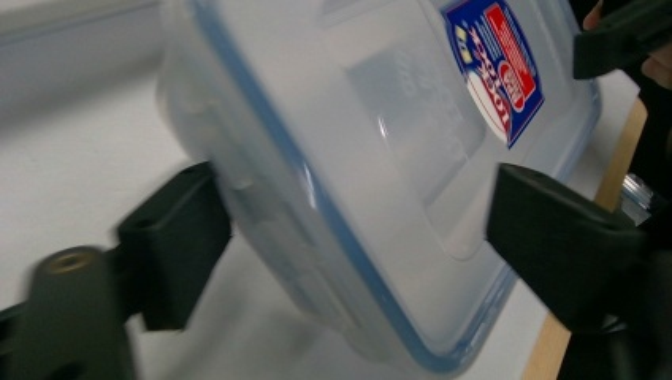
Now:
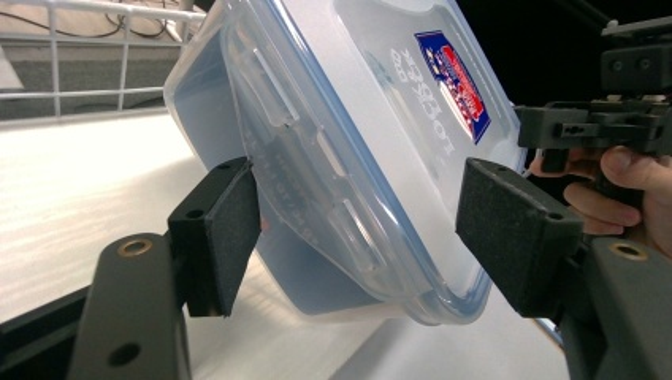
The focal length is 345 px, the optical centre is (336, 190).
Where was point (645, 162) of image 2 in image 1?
out of view
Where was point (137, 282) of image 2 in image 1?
on the gripper
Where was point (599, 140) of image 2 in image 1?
moved
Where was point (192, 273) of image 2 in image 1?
on the gripper
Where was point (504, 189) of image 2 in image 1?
on the gripper
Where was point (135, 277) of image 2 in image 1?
on the gripper
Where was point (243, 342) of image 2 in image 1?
out of view
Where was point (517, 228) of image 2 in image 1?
on the gripper
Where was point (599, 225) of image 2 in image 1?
out of view
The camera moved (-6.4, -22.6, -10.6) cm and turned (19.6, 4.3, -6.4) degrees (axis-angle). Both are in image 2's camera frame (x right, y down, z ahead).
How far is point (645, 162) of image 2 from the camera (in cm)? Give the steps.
Match in image 1: out of view, so can't triangulate
Depth by eye ≈ 20.6 cm
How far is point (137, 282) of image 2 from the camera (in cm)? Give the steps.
Match in image 1: it moves with the camera, so can't triangulate
Depth by eye ≈ 6.3 cm
